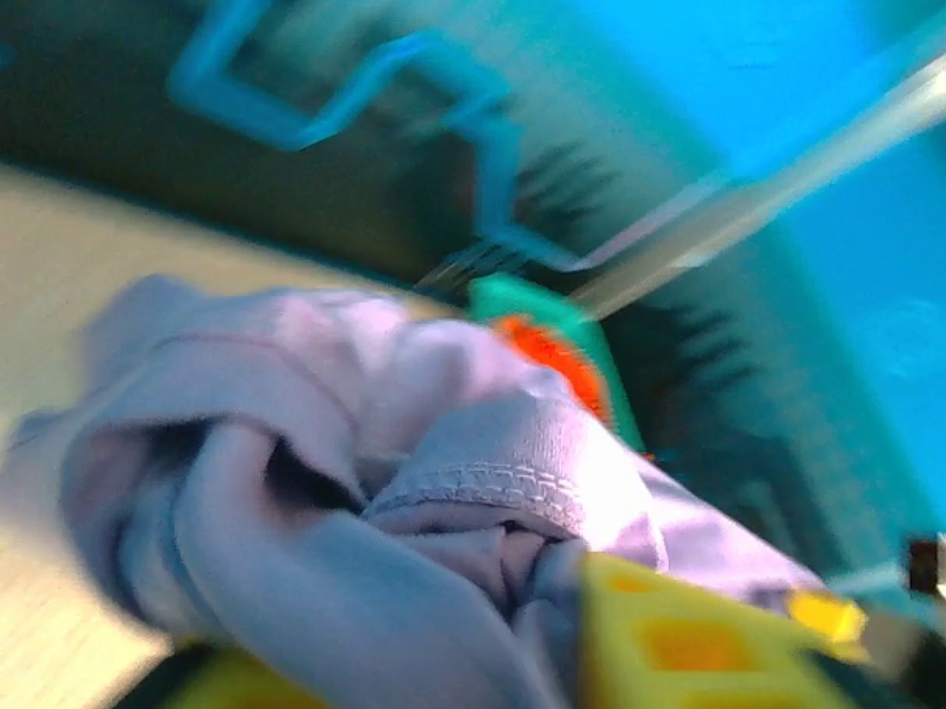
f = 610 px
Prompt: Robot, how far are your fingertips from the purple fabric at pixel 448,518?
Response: 1.3 centimeters

